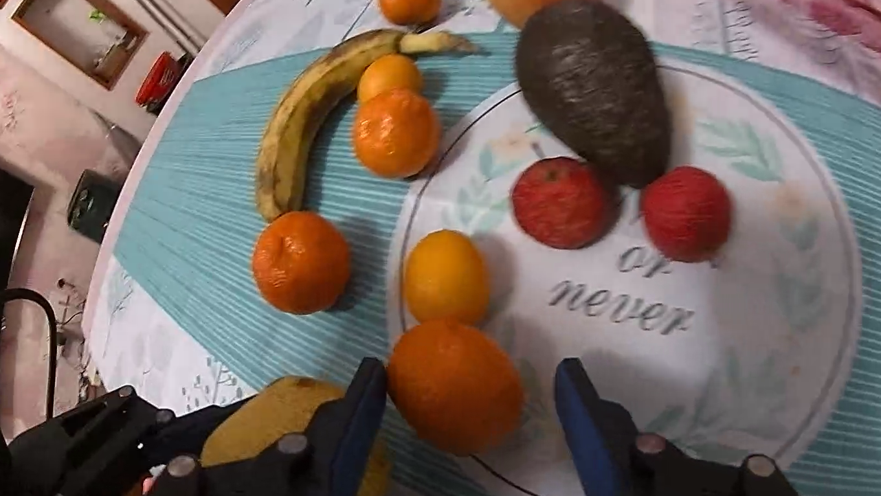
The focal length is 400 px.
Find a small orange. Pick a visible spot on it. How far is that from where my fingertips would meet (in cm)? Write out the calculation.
Where the fingertips would meet: at (473, 371), depth ≈ 12.9 cm
Small orange: at (456, 388), depth ≈ 10.4 cm
Ahead = object depth - fingertip depth = 10.4 - 12.9 = -2.5 cm
Right of the fingertips ≈ -0.5 cm
Down from the fingertips ≈ -0.2 cm
Distance = sqrt(ahead^2 + right^2 + down^2) = sqrt((-2.5)^2 + (-0.5)^2 + (-0.2)^2) = 2.6 cm
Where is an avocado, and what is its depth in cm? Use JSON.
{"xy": [585, 67], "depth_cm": 11.9}
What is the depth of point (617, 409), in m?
0.092
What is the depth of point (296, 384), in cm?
11.7
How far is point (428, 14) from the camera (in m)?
0.209
